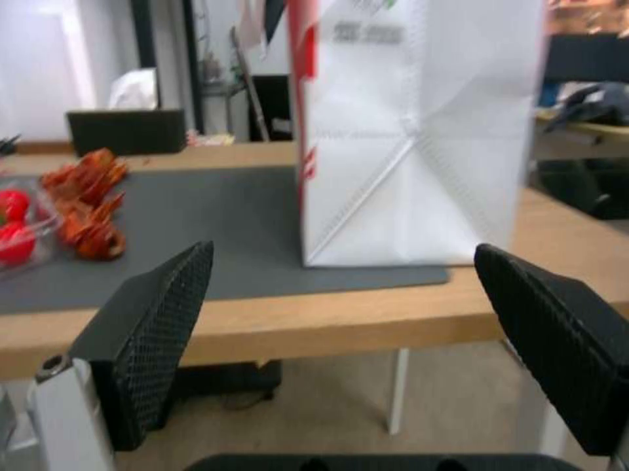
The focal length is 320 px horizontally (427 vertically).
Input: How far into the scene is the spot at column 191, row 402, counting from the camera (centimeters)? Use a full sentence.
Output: The camera is separated from the spot at column 191, row 402 by 129.8 centimeters.
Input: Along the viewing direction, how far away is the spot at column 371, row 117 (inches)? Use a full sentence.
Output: Along the camera's viewing axis, the spot at column 371, row 117 is 10.9 inches out.
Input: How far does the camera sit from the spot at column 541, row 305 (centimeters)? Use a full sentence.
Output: The distance from the camera to the spot at column 541, row 305 is 8.6 centimeters.
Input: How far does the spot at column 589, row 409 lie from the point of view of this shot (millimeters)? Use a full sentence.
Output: The range from the camera to the spot at column 589, row 409 is 73 millimeters.
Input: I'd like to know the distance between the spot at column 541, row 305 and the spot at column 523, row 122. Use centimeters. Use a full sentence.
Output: The distance of the spot at column 541, row 305 from the spot at column 523, row 122 is about 24.4 centimeters.
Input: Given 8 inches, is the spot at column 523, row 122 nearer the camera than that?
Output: No
